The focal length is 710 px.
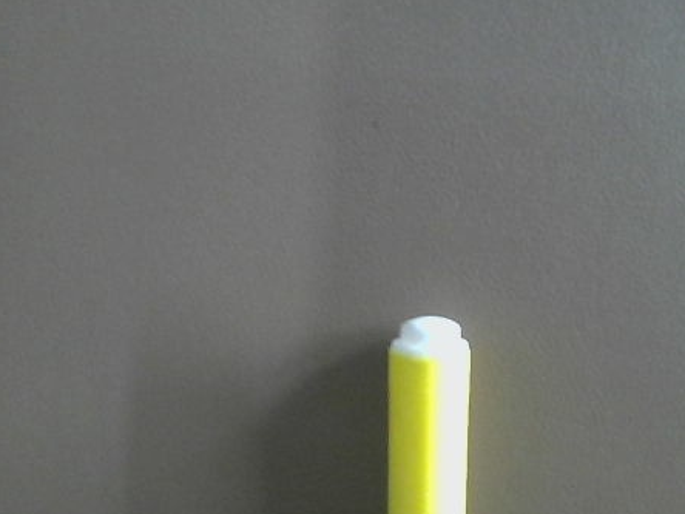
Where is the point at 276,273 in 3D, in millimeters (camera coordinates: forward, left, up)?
(150, 14, -4)

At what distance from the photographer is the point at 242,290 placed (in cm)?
15.0

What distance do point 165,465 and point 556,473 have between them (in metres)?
0.083

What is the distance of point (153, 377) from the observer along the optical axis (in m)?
0.152

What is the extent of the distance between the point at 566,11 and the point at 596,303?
0.060 meters

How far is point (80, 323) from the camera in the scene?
0.500ft

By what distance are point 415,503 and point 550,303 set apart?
4.9cm

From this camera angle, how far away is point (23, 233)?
0.500 ft

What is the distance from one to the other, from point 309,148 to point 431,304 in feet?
0.135

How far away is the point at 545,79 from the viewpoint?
0.146 metres

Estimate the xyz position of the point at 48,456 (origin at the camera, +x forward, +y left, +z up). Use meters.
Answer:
(0.154, 0.062, -0.042)

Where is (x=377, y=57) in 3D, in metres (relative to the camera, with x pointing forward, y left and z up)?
(0.147, -0.007, 0.041)

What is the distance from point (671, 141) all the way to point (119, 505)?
5.48 inches

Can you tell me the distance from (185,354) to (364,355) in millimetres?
38

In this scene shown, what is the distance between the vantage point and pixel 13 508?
155 mm

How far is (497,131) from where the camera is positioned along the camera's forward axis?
147mm

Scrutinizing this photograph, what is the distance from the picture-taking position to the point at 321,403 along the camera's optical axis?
0.494 ft

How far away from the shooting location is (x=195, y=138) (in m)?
0.150
